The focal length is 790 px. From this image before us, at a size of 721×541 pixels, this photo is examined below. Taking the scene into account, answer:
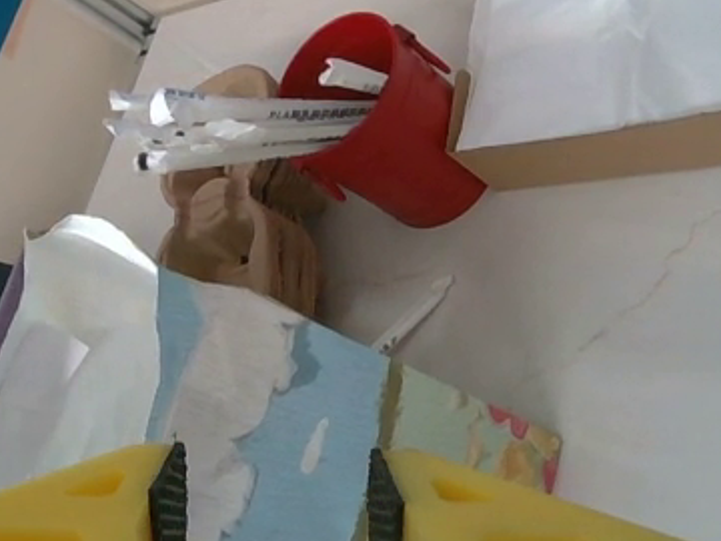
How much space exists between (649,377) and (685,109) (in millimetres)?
131

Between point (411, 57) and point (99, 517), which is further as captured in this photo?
point (411, 57)

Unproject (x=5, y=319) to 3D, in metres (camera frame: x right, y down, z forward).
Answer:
(-0.148, 0.021, 0.315)

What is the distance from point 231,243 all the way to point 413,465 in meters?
0.46

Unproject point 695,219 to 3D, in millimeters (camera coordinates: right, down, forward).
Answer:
(169, -27, 420)

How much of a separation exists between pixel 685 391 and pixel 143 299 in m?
0.26

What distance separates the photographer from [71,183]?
0.91 m

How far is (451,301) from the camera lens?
1.630 ft

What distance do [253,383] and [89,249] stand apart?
7.6 cm

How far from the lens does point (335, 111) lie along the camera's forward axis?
1.456 feet

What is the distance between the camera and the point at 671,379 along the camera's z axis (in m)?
0.40

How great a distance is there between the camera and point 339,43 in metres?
0.49

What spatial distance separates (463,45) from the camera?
1.849ft

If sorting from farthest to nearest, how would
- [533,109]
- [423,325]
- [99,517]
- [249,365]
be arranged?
[423,325], [533,109], [249,365], [99,517]

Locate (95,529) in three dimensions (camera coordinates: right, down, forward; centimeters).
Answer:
(-2.4, 2.3, 7.0)

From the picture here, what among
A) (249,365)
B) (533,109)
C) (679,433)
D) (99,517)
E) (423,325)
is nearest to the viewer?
(99,517)

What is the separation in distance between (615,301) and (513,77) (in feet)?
0.45

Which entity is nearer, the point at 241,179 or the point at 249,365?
the point at 249,365

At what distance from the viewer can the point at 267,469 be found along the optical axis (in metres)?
0.27

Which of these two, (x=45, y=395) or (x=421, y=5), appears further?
(x=421, y=5)

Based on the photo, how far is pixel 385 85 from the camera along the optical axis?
16.68 inches

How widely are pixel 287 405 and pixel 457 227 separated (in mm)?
260

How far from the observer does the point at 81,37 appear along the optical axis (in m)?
0.91
